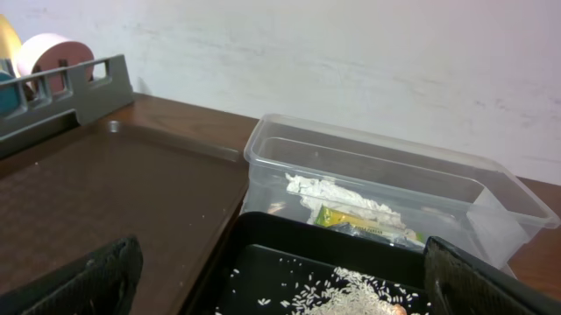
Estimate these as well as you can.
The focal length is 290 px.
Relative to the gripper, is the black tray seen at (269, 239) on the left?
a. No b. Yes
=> b
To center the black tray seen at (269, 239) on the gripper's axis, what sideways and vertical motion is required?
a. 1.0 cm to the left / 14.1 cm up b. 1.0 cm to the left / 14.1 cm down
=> b
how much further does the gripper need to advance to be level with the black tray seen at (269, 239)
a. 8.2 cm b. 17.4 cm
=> b
